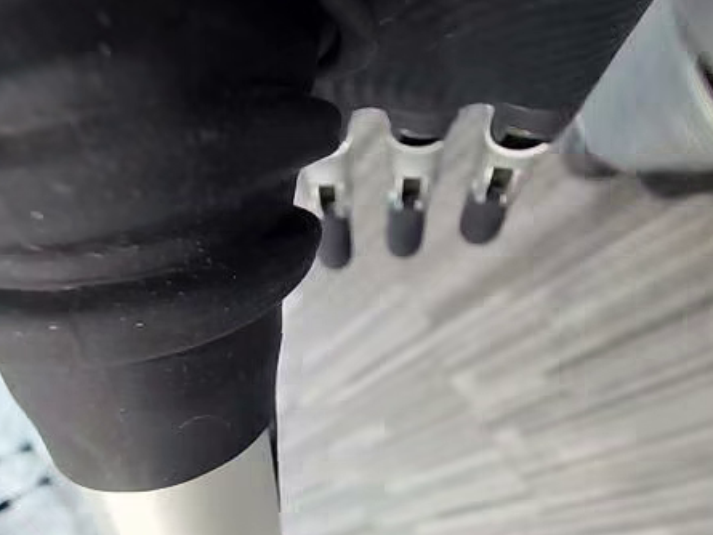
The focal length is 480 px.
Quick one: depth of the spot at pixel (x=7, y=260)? 0.054 meters
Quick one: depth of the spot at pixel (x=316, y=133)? 0.065 meters
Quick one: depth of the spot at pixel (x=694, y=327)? 0.474 meters
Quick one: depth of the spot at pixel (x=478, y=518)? 0.733 meters
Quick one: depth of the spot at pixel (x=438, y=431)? 0.724 meters
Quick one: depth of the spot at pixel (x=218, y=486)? 0.074 meters
